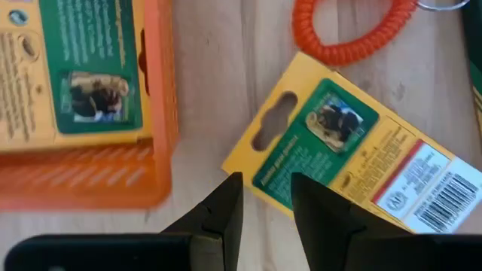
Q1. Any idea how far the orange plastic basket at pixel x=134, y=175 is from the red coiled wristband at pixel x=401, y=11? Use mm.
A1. about 134 mm

